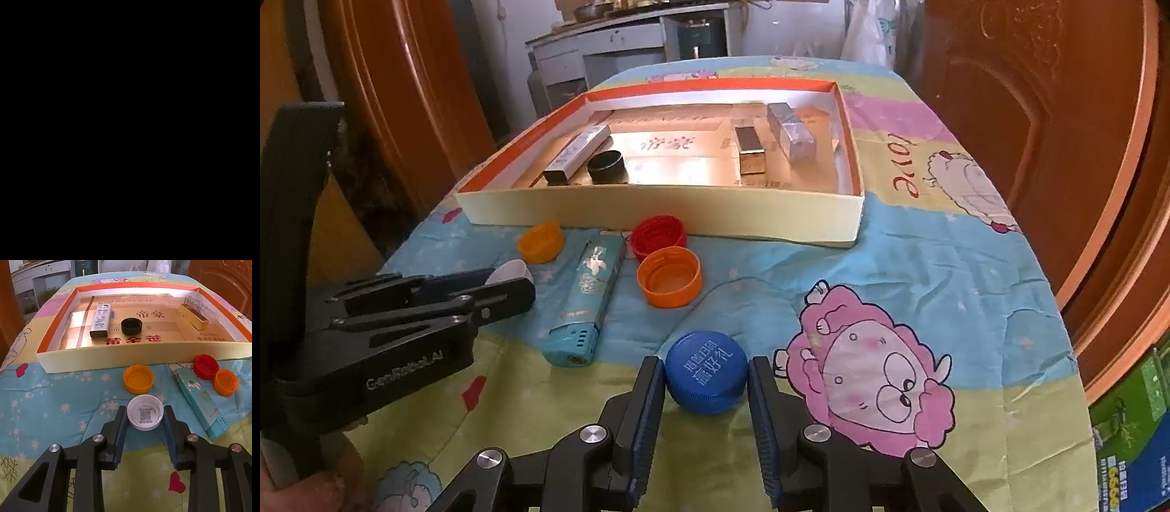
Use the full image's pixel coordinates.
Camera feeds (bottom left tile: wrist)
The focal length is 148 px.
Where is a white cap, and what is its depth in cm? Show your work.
Pixel: (145, 412)
Endpoints: (145, 394), (145, 431)
Span in the image = 431 − 394 = 37 px
Actual span ≈ 3.1 cm
Distance = focal length × actual span / span in the image = 148 × 3.1 / 37 = 12.4 cm
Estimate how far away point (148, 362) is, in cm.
16.3
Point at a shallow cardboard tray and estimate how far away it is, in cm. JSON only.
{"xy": [147, 358], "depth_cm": 15.7}
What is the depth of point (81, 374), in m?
0.15
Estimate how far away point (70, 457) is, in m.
0.06
